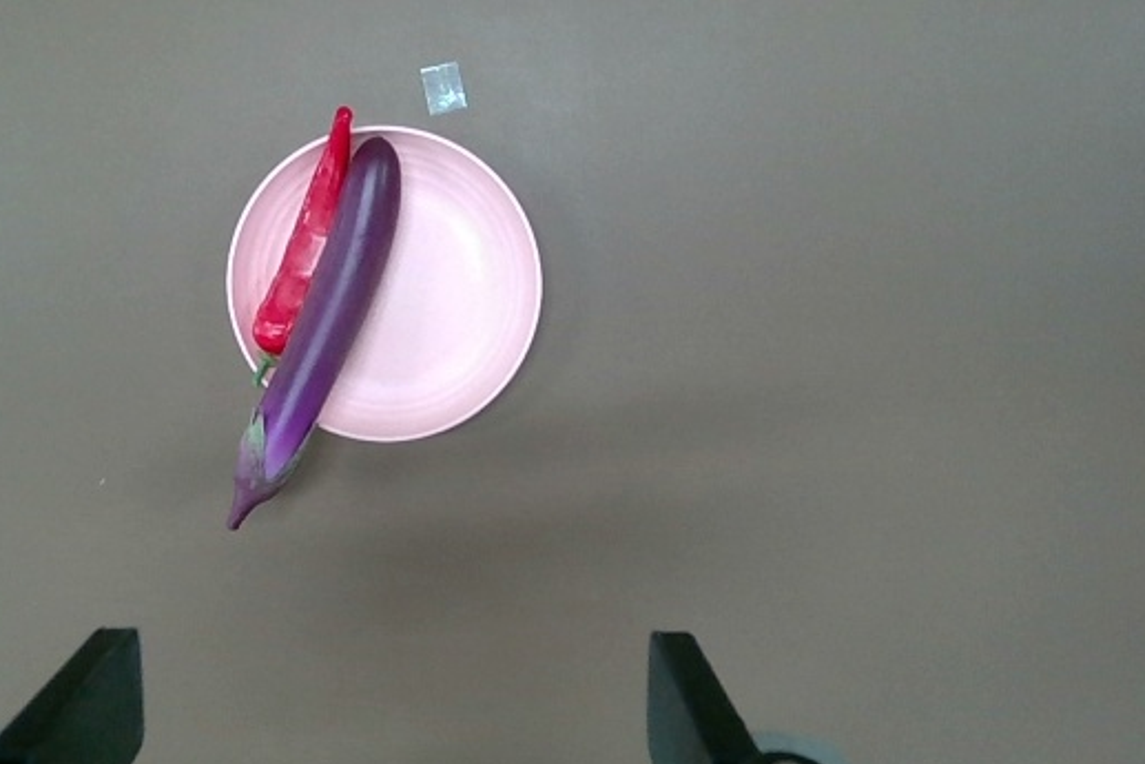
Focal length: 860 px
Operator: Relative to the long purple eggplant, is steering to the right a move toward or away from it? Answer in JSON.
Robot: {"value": "away from"}
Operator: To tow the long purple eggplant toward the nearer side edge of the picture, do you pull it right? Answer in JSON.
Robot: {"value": "no"}
